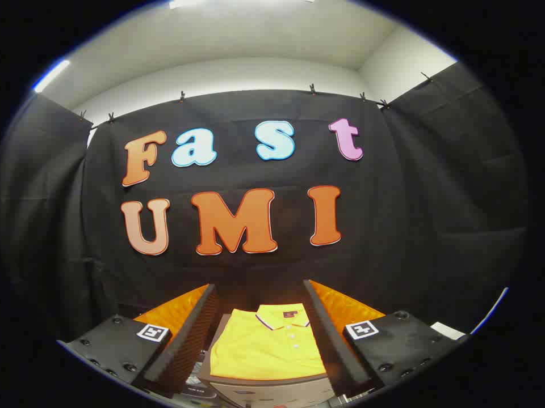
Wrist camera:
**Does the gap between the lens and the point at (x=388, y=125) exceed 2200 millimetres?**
No.

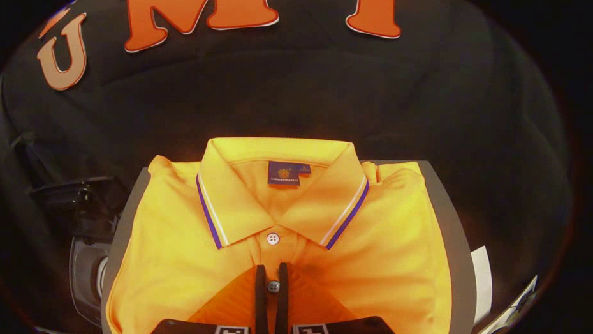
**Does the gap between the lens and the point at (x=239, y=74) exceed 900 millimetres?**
No.

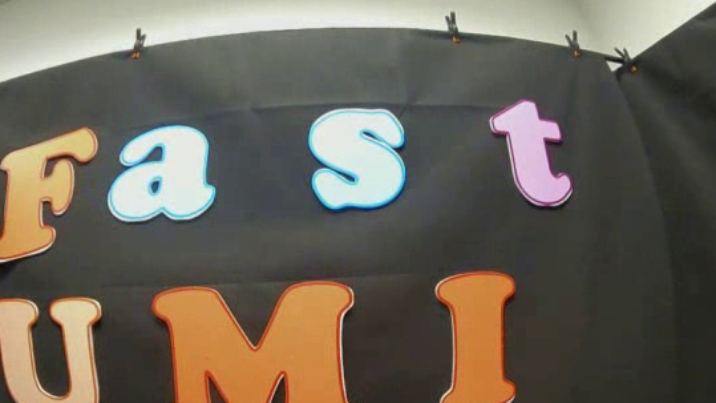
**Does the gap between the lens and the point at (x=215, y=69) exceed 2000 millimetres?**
No.

